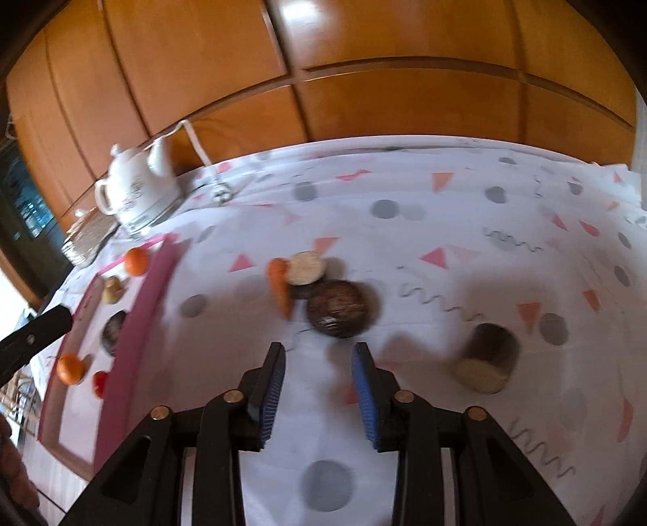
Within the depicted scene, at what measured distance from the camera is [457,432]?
6.1 centimetres

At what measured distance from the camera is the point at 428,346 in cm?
14.4

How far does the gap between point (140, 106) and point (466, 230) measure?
669 millimetres

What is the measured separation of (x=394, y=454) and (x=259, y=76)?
49.9 centimetres

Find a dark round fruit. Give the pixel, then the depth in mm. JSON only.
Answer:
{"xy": [338, 308], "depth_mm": 157}

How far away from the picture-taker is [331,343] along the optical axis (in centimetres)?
16.2

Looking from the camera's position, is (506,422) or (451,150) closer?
(506,422)

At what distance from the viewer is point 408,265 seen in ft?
0.635

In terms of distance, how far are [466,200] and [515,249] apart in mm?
83

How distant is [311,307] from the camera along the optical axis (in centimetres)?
16.5

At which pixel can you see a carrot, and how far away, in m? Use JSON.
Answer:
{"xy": [280, 285], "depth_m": 0.192}

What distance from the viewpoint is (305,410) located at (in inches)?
5.24

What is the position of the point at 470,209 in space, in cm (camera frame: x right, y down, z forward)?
(16.3, -7.8, 22.1)

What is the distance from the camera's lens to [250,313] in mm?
193

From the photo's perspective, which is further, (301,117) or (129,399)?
(301,117)

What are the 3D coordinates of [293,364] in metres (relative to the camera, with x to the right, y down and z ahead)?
(-0.016, 0.053, 0.156)

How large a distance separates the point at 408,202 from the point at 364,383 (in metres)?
0.217

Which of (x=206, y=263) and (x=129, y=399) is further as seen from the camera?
(x=206, y=263)

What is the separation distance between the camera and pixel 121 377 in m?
0.150
